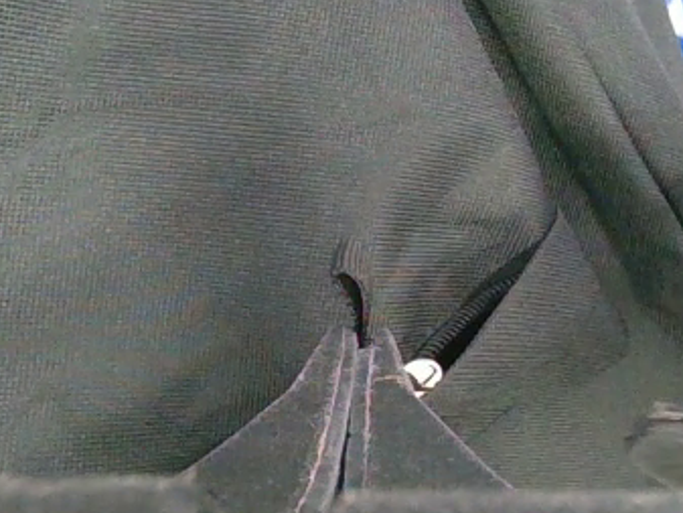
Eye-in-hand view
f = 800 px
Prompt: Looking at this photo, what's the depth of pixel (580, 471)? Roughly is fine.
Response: 227 mm

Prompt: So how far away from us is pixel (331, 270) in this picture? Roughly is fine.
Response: 179 mm

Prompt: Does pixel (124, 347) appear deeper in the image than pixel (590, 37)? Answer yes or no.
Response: No

